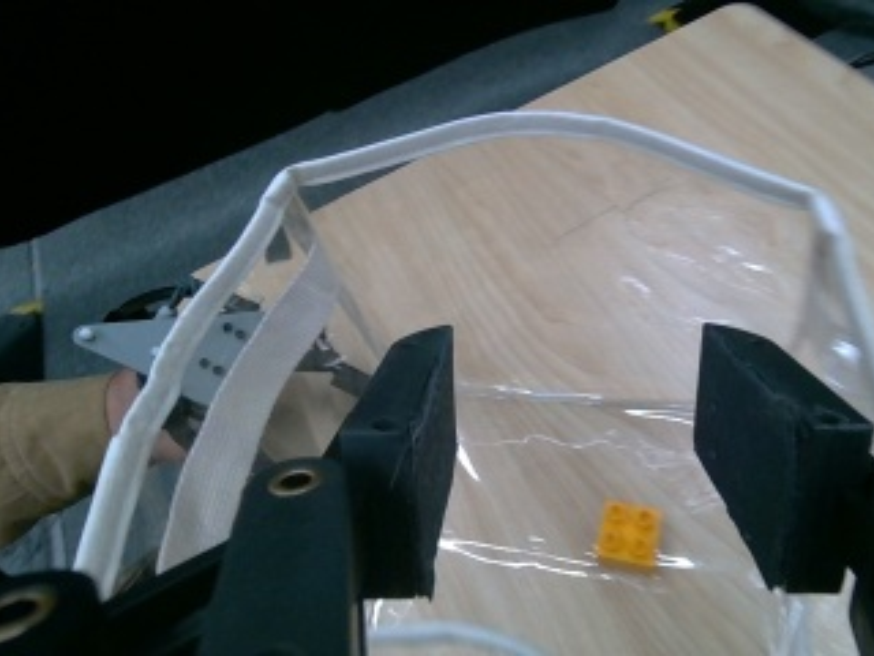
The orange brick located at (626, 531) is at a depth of 32.2 centimeters.
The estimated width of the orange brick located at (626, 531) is 3.2 centimeters.
